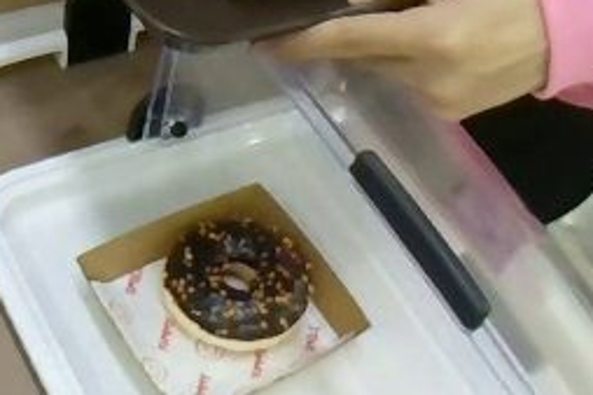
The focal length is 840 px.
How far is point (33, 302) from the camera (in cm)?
50.2
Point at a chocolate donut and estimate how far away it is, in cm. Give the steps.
Location: (236, 283)
Endpoints: (164, 285), (309, 285)
Span in pixels = 309 - 164 = 145 px
Real span ≈ 9.1 cm
Depth = focal length × real span / span in pixels = 840 × 9.1 / 145 = 52.7 cm
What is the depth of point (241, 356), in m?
0.515
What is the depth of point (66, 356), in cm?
50.4
